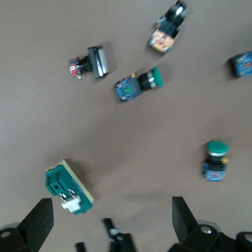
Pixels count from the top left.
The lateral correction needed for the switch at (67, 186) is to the left.
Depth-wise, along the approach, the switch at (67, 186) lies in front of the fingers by twenty-three centimetres.
